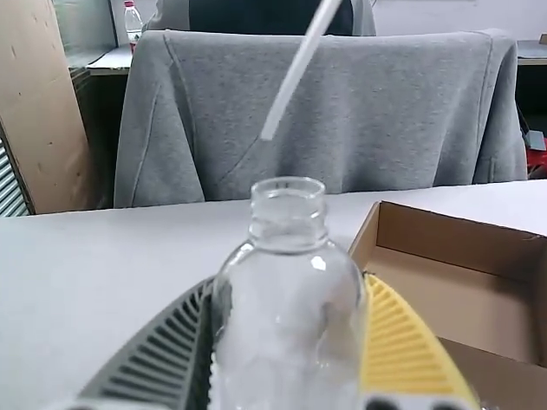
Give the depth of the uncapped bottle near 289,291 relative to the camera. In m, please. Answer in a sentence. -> From the lens, the uncapped bottle near 289,291 is about 0.101m away.
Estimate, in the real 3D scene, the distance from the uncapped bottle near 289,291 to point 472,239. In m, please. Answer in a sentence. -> Going straight from the uncapped bottle near 289,291 to point 472,239 covers 0.310m.
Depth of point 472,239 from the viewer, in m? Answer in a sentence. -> Point 472,239 has a depth from the camera of 0.355m.
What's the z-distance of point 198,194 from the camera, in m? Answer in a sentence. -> In this image, the depth of point 198,194 is roughly 0.493m.
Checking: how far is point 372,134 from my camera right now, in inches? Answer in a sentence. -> In camera coordinates, point 372,134 has a depth of 19.0in.
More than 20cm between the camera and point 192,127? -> Yep.
